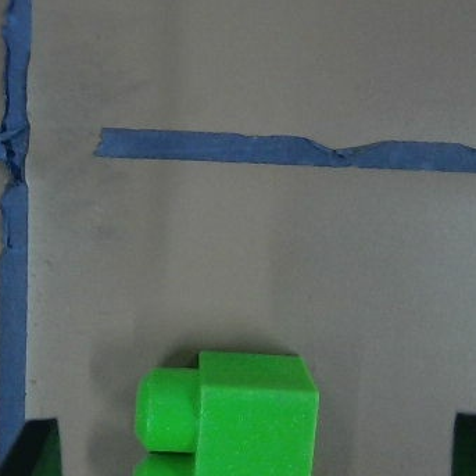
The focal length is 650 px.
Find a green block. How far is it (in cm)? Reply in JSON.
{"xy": [228, 426], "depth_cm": 20.2}
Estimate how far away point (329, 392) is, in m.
0.236
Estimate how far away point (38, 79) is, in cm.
21.8
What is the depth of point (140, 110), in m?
0.220
